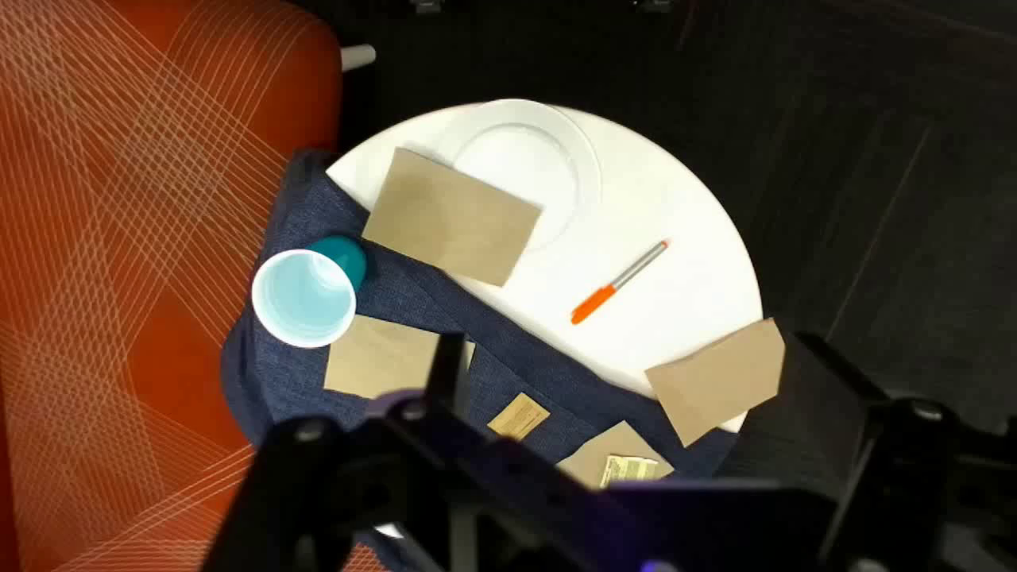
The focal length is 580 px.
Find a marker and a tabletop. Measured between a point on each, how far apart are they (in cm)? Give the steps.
Marker: at (616, 284), depth ≈ 65.2 cm
Tabletop: at (675, 195), depth ≈ 62.1 cm
Offset across the image ≈ 11.1 cm
Depth offset = 65.2 - 62.1 = 3.1 cm
Distance = √(offset across the image² + depth offset²) = √(11.1² + 3.1²) = 11.5 cm
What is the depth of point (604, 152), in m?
0.61
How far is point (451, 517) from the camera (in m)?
0.10
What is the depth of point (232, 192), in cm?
89.7
